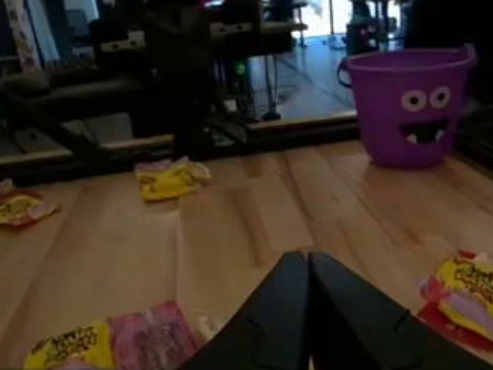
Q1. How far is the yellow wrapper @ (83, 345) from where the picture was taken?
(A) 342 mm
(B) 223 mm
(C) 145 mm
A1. A

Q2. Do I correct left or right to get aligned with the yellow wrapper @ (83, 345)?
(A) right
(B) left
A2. B

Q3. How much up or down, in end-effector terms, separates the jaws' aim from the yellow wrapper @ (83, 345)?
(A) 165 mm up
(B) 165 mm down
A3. B

